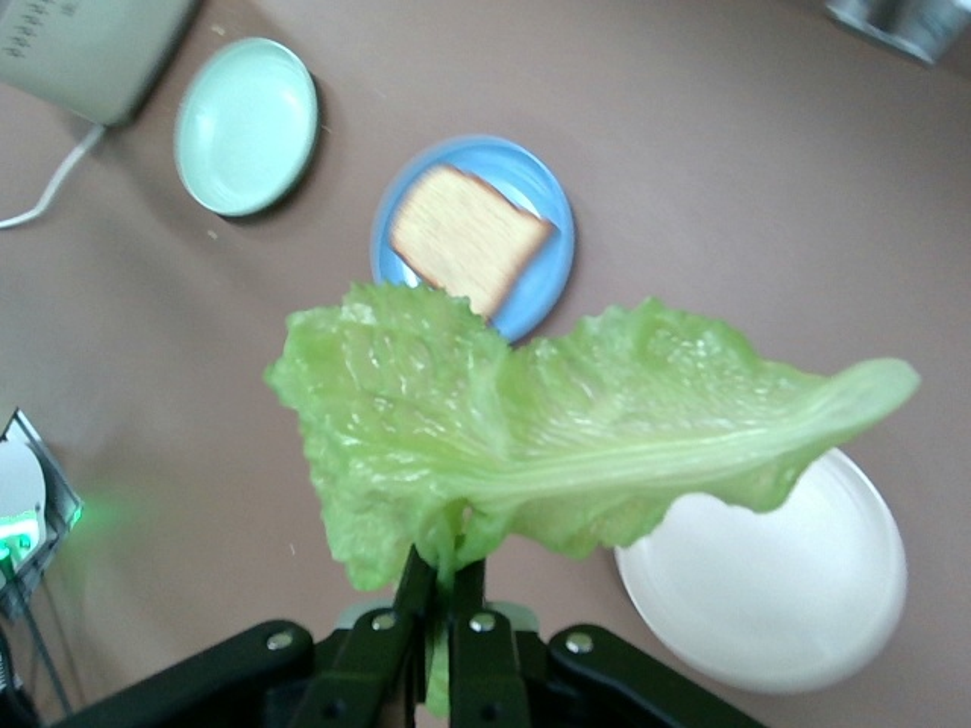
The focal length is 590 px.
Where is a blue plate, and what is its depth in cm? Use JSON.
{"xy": [540, 282], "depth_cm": 52.1}
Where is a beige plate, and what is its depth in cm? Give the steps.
Position in the image: (773, 592)
Edges: (649, 626), (903, 545)
Size in the image = √((903 − 649)² + (626 − 545)²) = 267 px
Actual size ≈ 19.5 cm
Depth = focal length × actual size ÷ size in the image = 590 × 19.5 ÷ 267 = 43.1 cm
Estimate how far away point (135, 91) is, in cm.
73.6
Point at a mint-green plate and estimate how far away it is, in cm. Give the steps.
Position in the image: (243, 129)
Edges: (208, 208), (287, 49)
Size in the image = √((287 − 208)² + (208 − 49)²) = 178 px
Actual size ≈ 19.7 cm
Depth = focal length × actual size ÷ size in the image = 590 × 19.7 ÷ 178 = 65.3 cm
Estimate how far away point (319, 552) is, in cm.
61.9
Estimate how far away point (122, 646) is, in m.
0.72
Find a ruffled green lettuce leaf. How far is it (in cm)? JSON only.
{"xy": [516, 442], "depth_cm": 13.4}
